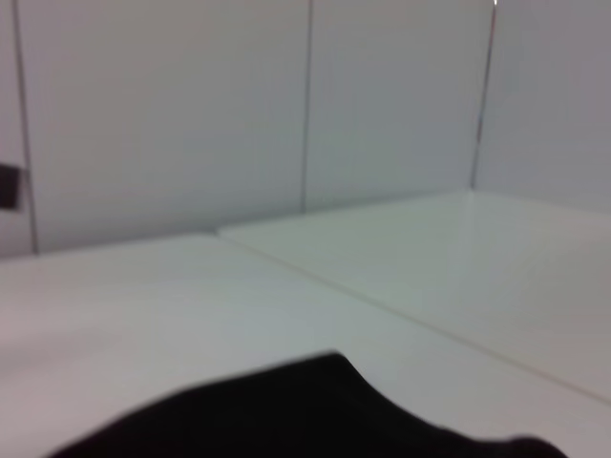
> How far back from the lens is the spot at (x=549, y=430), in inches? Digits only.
14.5
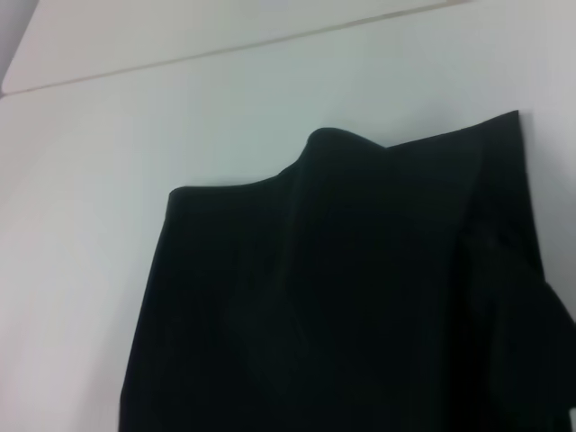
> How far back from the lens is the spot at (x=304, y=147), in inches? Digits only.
15.1
